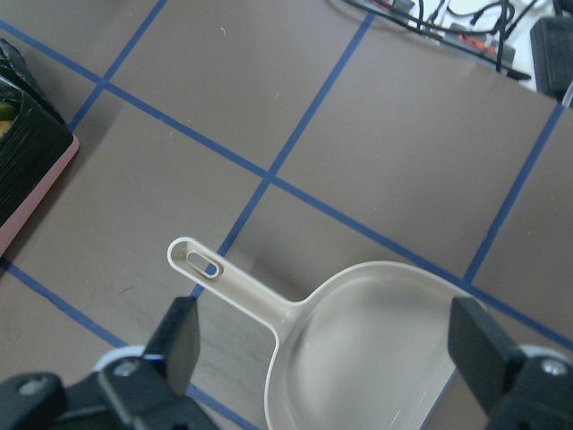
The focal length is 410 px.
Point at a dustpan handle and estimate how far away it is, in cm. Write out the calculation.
Location: (190, 257)
Endpoints: (172, 243), (291, 324)
Size in the image = √((291 − 172)² + (324 − 243)²) = 144 px
True size ≈ 14.9 cm
Depth = focal length × true size ÷ size in the image = 410 × 14.9 ÷ 144 = 42.4 cm
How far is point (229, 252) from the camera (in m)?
0.452
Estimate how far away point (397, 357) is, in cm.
41.7
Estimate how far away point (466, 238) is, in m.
0.445
